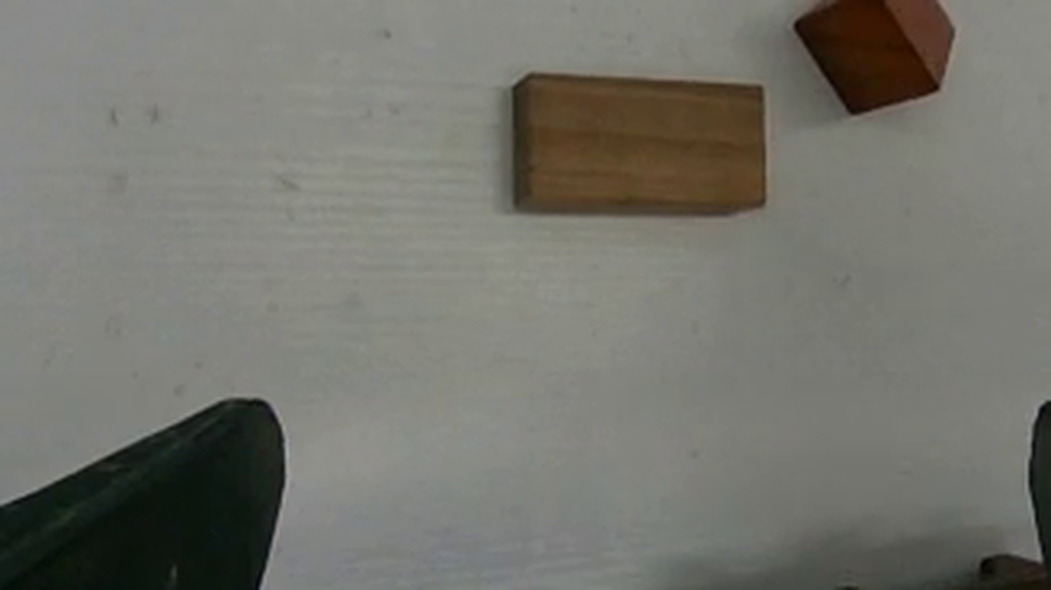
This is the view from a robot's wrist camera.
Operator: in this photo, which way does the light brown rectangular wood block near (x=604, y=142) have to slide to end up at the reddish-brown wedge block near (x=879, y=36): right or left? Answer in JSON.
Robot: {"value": "right"}
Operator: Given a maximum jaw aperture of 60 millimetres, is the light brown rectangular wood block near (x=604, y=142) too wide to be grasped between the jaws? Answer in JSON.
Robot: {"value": false}
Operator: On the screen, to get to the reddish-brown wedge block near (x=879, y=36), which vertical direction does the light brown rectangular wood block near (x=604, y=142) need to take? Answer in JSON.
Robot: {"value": "up"}
